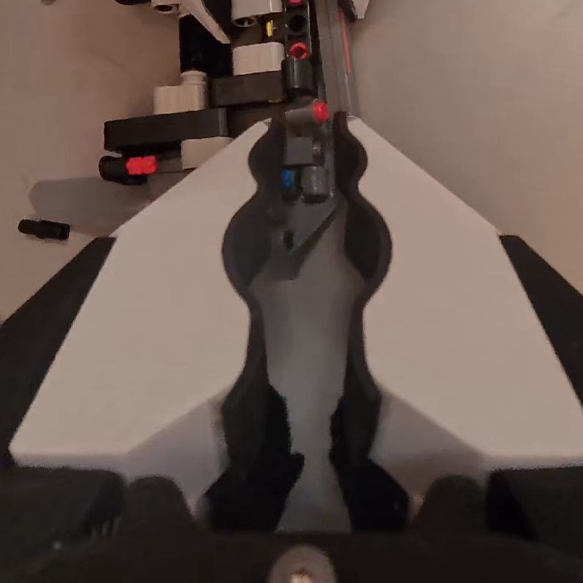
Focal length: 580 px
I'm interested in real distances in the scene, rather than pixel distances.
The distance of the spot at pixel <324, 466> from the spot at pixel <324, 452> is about 4 millimeters.
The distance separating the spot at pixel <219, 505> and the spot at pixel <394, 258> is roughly 116 millimeters.
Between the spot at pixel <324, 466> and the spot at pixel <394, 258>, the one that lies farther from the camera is the spot at pixel <324, 466>.
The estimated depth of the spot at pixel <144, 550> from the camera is 57 millimeters.
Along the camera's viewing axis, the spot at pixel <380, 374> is 75 millimeters out.
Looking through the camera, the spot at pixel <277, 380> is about 173 millimeters away.
